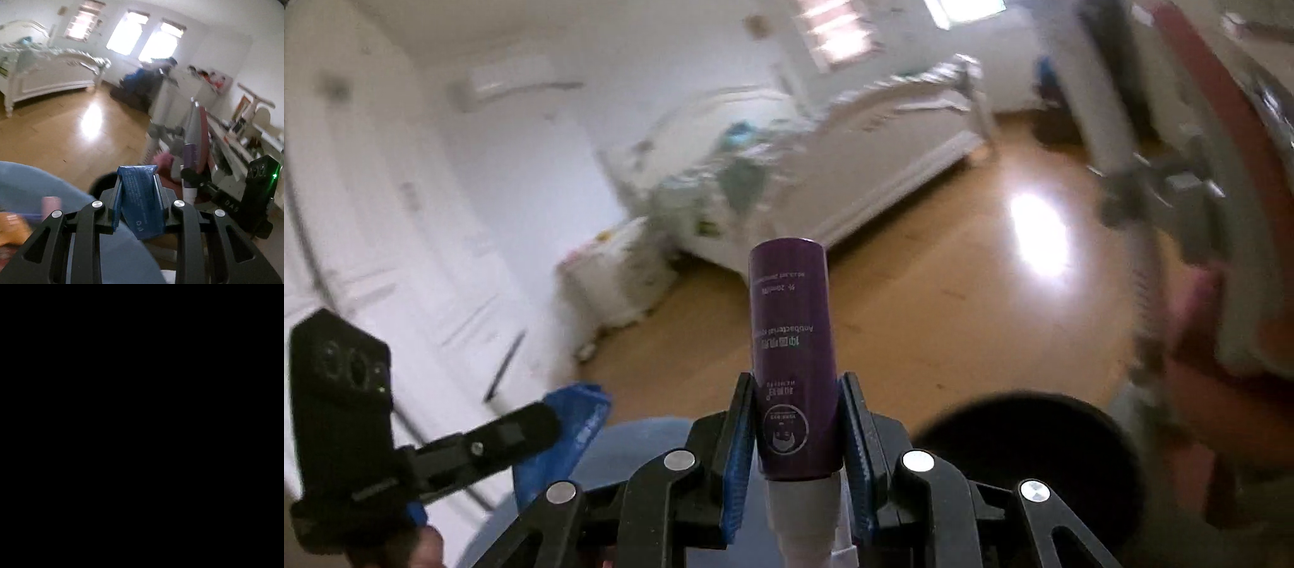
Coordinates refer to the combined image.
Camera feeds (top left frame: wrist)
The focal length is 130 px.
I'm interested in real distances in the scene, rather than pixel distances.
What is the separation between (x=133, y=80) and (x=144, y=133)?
3.813 feet

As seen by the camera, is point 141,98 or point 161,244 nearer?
point 161,244

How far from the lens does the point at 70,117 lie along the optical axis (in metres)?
1.420

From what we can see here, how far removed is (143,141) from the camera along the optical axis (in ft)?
5.822

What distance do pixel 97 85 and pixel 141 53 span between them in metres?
1.421

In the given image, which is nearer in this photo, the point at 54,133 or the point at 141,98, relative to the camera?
the point at 54,133

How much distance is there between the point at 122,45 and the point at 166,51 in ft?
3.874

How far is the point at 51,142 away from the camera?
992 mm

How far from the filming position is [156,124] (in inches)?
27.91

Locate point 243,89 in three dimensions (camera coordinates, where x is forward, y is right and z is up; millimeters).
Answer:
(801, 826, 433)

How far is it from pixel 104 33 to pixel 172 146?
12.586 ft

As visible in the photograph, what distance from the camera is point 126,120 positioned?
2067 millimetres

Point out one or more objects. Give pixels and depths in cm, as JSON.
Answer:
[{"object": "crumpled blue plastic packet", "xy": [141, 203], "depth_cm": 10.5}]

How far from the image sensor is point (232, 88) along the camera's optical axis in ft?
5.983

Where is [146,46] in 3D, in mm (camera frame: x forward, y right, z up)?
(2740, 137, 2351)

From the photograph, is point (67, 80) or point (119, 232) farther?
point (67, 80)

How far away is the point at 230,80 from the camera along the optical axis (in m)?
1.875

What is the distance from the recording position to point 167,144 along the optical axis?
66.9 cm
